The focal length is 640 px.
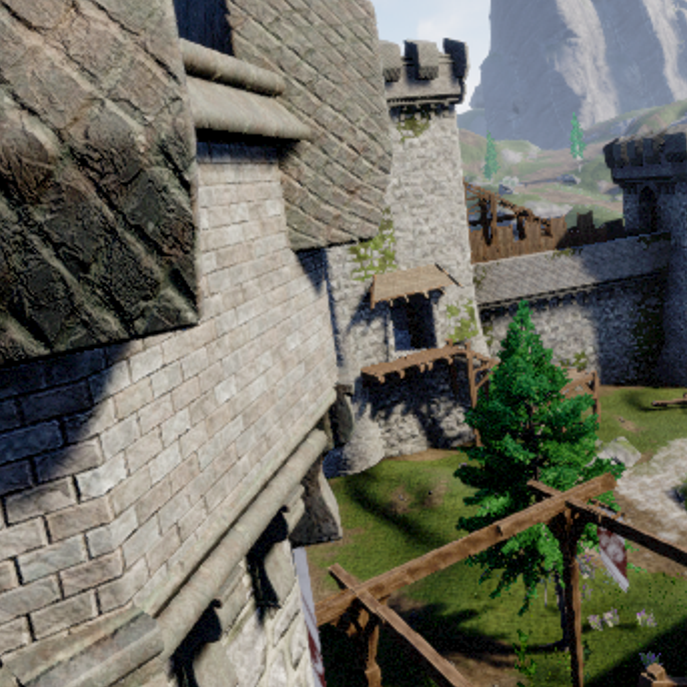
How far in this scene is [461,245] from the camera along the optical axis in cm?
3819

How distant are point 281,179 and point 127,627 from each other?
308 centimetres

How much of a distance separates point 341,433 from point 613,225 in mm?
48009

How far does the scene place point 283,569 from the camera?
5044 millimetres

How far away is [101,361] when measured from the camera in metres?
2.62

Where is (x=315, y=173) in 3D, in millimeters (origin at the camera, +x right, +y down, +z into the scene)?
(-214, -1285, 4706)

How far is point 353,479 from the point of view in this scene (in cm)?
3534

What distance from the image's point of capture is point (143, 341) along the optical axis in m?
2.90

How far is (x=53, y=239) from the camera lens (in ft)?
5.98

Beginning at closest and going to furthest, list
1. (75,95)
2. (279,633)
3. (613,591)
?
(75,95) < (279,633) < (613,591)

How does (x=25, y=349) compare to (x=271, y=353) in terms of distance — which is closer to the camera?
(x=25, y=349)

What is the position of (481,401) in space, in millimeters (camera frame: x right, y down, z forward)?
(4370, 1769, 20695)

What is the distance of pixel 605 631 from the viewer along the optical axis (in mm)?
22088

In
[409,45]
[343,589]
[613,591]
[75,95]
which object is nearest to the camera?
[75,95]

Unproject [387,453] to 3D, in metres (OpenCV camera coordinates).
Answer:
(2.48, 6.19, 37.46)

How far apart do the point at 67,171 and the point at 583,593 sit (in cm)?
2593

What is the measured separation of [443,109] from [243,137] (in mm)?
35063

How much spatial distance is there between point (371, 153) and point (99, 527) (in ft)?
11.2

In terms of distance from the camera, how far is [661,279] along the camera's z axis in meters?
45.2

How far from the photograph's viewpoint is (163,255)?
6.62ft

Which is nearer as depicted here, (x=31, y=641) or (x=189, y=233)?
(x=189, y=233)

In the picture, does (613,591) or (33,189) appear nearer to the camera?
(33,189)

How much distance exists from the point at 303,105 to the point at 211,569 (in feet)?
10.4
